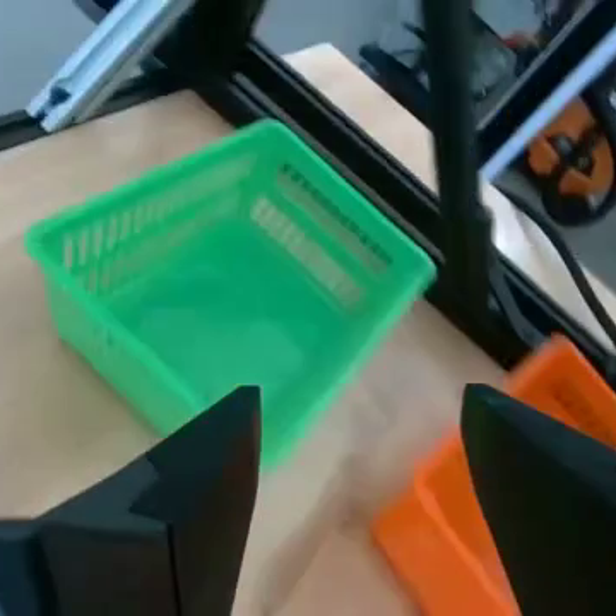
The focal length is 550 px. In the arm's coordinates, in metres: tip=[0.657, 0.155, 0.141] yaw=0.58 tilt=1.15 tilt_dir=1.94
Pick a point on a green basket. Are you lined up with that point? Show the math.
Green basket: at (233, 274)
Where the gripper would land if it went straight down: (187, 578)
Error right in the image ≈ -0.001 m
Error up in the image ≈ 0.141 m
Image right, in the arm's axes = (cos(yaw), sin(yaw)) = (cos(0.58), sin(0.58)) = (0.836, 0.548)
Image up, in the arm's axes = (-sin(yaw), cos(yaw)) = (-0.548, 0.836)
Move = error right × image right + error up × image up = -0.001 × (0.836, 0.548) + 0.141 × (-0.548, 0.836) = (-0.078, 0.117) m
New position = tip + move = (0.657, 0.155) + (-0.078, 0.117) = (0.579, 0.272) m
Distance to move = √((-0.078)² + 0.117²) = 0.141 m
Lined up (within 0.02 m)? 0.141 ≥ 0.02, so no
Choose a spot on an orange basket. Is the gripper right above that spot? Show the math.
Orange basket: at (432, 533)
Where the gripper would land if it went straight down: (187, 578)
Error right in the image ≈ 0.074 m
Error up in the image ≈ 0.014 m
Image right, in the arm's axes = (cos(yaw), sin(yaw)) = (cos(0.58), sin(0.58)) = (0.836, 0.548)
Image up, in the arm's axes = (-sin(yaw), cos(yaw)) = (-0.548, 0.836)
Move = error right × image right + error up × image up = 0.074 × (0.836, 0.548) + 0.014 × (-0.548, 0.836) = (0.054, 0.052) m
New position = tip + move = (0.657, 0.155) + (0.054, 0.052) = (0.711, 0.207) m
Distance to move = √(0.054² + 0.052²) = 0.075 m
Lined up (within 0.02 m)? 0.075 ≥ 0.02, so no
